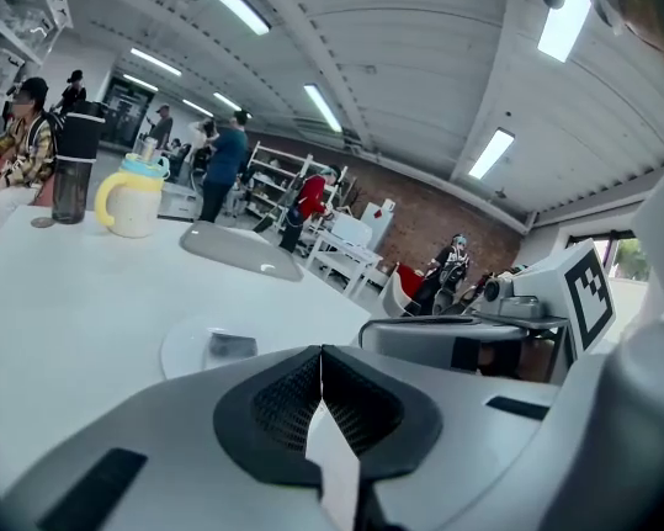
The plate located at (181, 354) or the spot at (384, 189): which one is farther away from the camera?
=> Comparing the plate located at (181, 354) with the spot at (384, 189), the object at greater depth is the spot at (384, 189).
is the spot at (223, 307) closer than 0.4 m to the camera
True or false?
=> True.
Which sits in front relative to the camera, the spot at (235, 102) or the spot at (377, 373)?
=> Of the spot at (235, 102) and the spot at (377, 373), the one in front from the camera's view is the spot at (377, 373).
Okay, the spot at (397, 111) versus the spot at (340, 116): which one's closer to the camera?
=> Looking at the spot at (397, 111) and the spot at (340, 116), what sits nearer the lens is the spot at (397, 111).
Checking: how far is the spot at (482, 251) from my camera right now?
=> The distance between the lens and the spot at (482, 251) is 3.18 m.
